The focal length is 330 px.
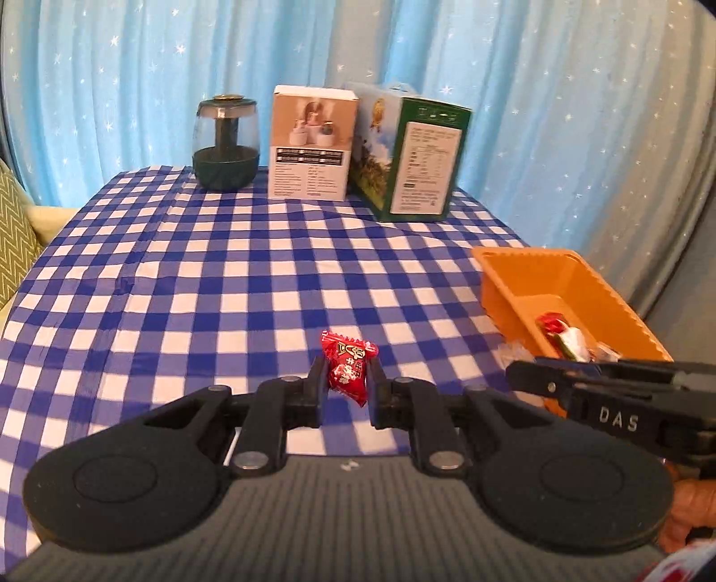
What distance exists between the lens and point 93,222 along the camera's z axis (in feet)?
1.37

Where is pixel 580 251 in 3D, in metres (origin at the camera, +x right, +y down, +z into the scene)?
(0.822, -0.113, 0.981)

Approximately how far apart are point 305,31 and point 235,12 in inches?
7.31

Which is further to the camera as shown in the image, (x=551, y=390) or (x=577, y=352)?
(x=577, y=352)

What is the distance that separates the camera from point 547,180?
793mm

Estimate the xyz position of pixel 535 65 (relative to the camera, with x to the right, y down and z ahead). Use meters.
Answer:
(0.472, -0.553, 0.617)

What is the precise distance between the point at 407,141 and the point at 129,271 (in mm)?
414

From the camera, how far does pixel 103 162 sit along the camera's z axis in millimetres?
787

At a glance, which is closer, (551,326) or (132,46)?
(551,326)

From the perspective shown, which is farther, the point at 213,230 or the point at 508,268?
the point at 213,230

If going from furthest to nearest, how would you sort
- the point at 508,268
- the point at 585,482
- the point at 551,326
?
the point at 508,268
the point at 551,326
the point at 585,482

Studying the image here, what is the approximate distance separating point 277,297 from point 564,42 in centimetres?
90.5

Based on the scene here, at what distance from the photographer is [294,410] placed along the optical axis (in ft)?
0.30

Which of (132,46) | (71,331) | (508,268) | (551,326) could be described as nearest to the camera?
(71,331)

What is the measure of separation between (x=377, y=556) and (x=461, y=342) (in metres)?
0.33

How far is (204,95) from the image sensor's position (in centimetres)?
68.7

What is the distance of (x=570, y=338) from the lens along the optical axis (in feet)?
1.03

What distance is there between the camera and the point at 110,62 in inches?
23.15

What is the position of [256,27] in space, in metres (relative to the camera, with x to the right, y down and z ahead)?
(-0.216, -0.596, 0.588)

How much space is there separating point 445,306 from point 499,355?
89 mm

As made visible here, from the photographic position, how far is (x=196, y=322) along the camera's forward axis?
0.31 metres

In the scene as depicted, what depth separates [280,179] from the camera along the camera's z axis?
533mm

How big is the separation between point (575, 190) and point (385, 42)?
0.67 metres
